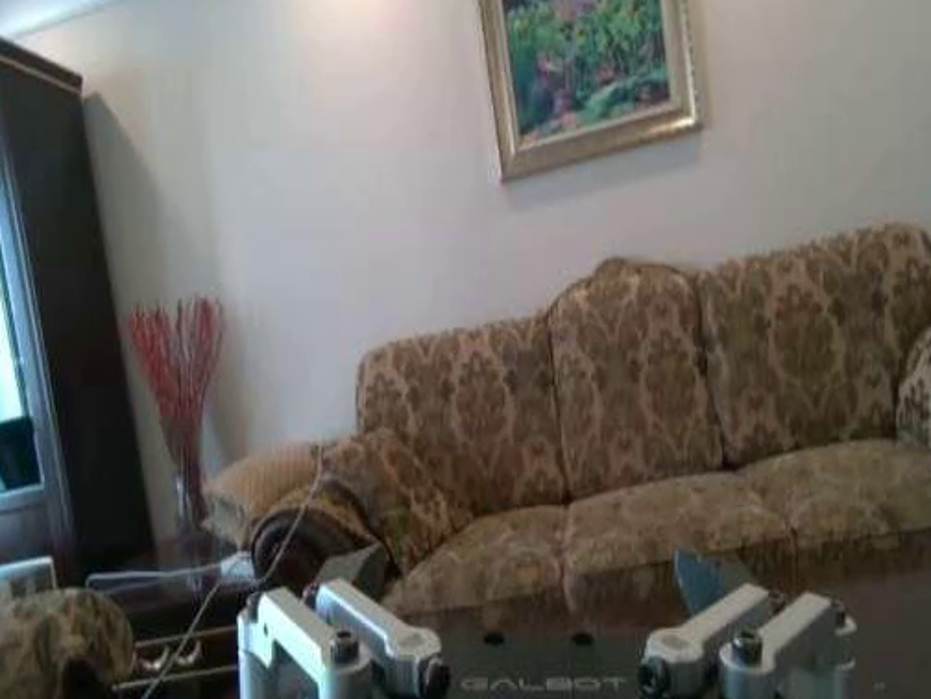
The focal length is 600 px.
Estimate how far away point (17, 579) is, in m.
2.017
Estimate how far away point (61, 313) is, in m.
2.416
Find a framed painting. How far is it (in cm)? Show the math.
Location: (584, 13)
Edges: (488, 57), (688, 31)
Apparent size = √((688 - 488)² + (57 - 31)²) = 202 px
Real size ≈ 77.9 cm
Depth = focal length · real size / apparent size = 600 · 77.9 / 202 = 231.4 cm
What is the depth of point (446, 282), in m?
2.496
